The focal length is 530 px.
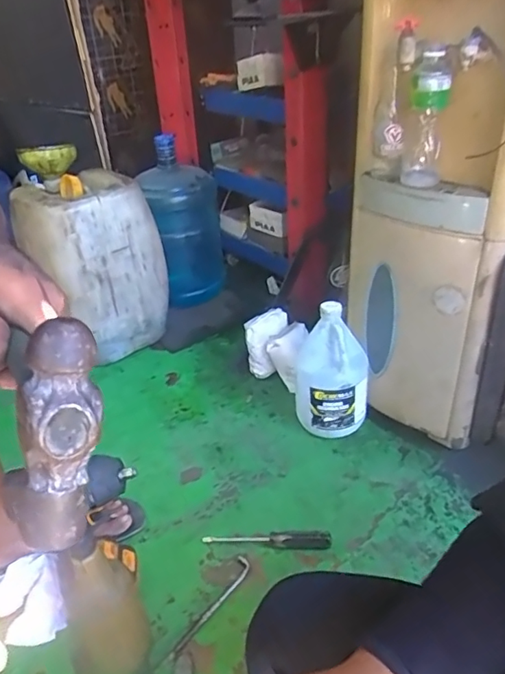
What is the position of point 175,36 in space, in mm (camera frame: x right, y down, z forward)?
(-242, -941, 1664)

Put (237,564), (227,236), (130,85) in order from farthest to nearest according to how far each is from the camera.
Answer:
1. (227,236)
2. (130,85)
3. (237,564)

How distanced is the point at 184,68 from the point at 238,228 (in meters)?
0.554

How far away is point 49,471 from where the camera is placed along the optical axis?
219 millimetres

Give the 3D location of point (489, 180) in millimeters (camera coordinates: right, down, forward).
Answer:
(380, -252, 851)

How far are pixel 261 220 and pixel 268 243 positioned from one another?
0.088m

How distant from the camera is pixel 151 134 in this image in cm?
192.8

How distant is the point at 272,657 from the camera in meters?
0.498

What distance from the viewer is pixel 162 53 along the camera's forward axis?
167.4cm

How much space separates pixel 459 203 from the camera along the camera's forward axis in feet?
2.865

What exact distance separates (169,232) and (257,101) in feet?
1.583

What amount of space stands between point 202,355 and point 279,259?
19.12 inches

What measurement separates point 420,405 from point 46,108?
1.635 metres

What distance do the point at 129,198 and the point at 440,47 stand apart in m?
0.783

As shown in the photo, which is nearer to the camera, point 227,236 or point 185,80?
point 185,80

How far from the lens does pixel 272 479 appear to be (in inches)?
42.92

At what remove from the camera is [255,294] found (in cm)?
194.1

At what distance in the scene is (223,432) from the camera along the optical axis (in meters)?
1.227

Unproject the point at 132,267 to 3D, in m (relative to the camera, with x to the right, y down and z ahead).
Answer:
(-0.313, -0.182, 1.388)

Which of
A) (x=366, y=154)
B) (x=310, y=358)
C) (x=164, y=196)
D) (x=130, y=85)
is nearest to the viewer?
(x=366, y=154)

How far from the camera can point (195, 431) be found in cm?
122.4

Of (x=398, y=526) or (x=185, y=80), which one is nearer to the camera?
(x=398, y=526)

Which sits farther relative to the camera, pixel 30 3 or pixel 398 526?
pixel 30 3
